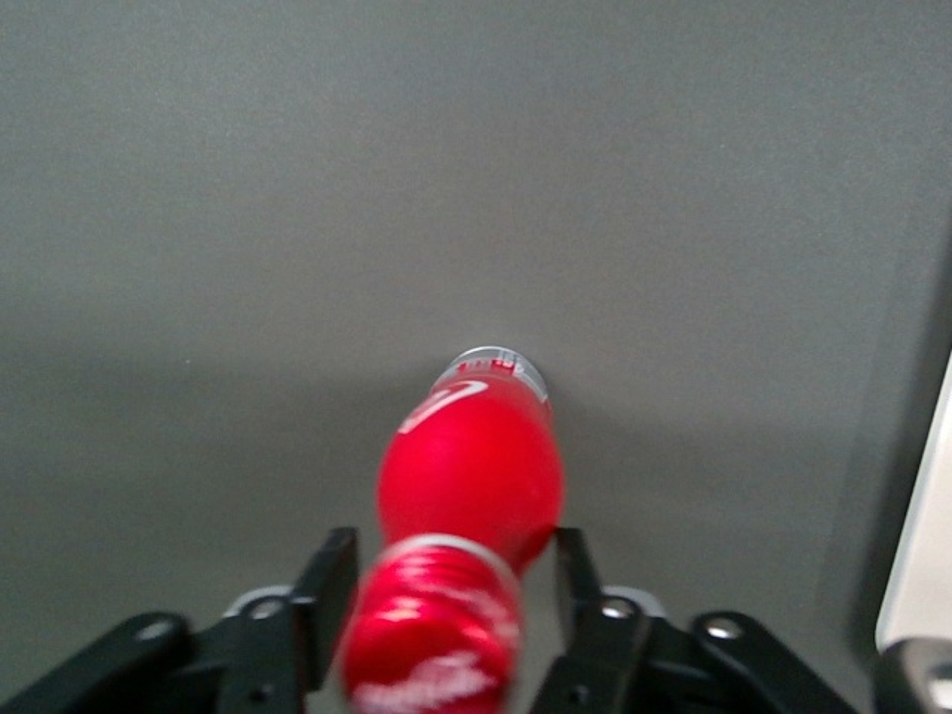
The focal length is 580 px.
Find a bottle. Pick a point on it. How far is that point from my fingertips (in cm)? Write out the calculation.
Where the fingertips would meet: at (446, 554), depth ≈ 15.5 cm
Bottle: at (470, 472), depth ≈ 14.2 cm
Ahead = object depth − fingertip depth = 14.2 − 15.5 = -1.3 cm
Right of the fingertips ≈ 0.7 cm
Down from the fingertips ≈ -2.5 cm
Straight-line distance = √(ahead² + right² + down²) = √((-1.3)² + 0.7² + (-2.5)²) = 2.9 cm
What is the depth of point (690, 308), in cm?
25.7
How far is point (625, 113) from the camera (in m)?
0.24
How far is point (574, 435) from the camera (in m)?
0.27
